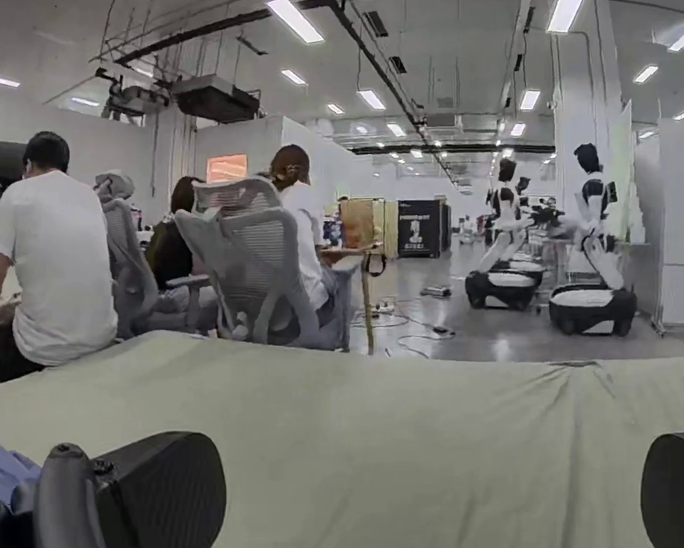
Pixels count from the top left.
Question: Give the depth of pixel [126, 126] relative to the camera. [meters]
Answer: About 6.834 m

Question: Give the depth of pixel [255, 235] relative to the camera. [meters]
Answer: About 1.193 m

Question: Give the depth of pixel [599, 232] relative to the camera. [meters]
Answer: About 2.314 m

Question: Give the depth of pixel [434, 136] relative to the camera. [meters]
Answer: About 8.011 m

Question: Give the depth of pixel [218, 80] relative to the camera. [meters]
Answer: About 6.025 m

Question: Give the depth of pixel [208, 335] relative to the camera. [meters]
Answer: About 1.941 m

